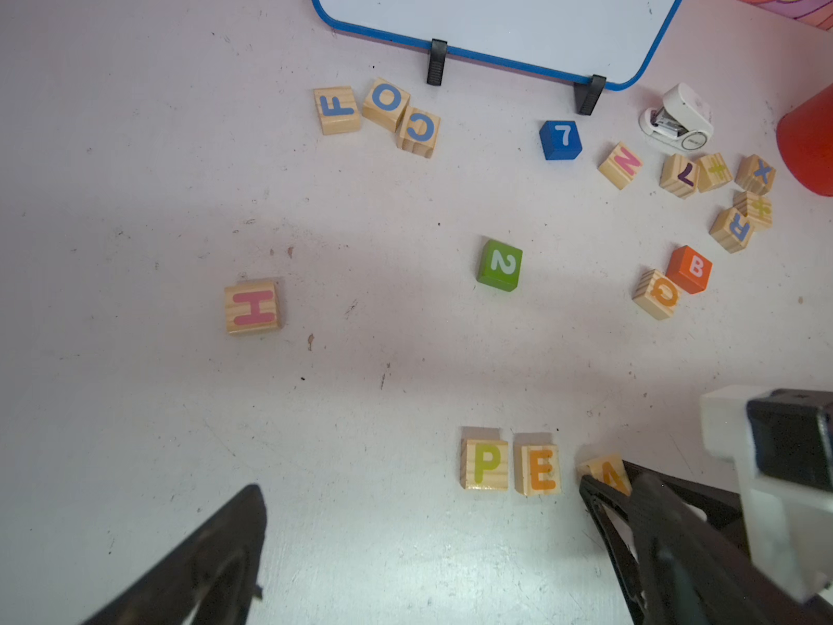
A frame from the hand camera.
Which way, left or right in the camera's view, would the green painted cube at column 502, row 257 move if kicked on the side turned away from the block at column 249, row 298?
=> left
From the camera's view, to catch the green painted cube at column 502, row 257 before it topples sideways into the block at column 249, row 298, put the support on its right or left side?
=> left
